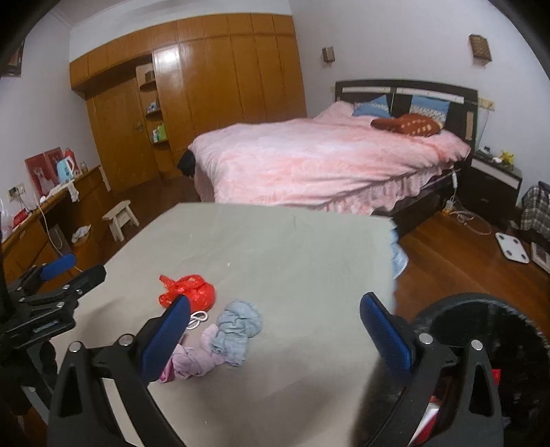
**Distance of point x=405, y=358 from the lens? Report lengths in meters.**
From where the picture was taken, point x=405, y=358 is about 0.056 m away.

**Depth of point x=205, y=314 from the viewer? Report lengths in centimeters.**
Point x=205, y=314 sits 25.2 cm from the camera.

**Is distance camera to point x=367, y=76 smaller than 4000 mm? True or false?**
true

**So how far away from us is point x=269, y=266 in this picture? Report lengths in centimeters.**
The camera sees point x=269, y=266 at a depth of 32.3 cm.

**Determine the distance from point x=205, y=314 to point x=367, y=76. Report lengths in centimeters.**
A straight line from point x=205, y=314 to point x=367, y=76 would be 285.3 cm long.

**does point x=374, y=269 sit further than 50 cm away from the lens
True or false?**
false

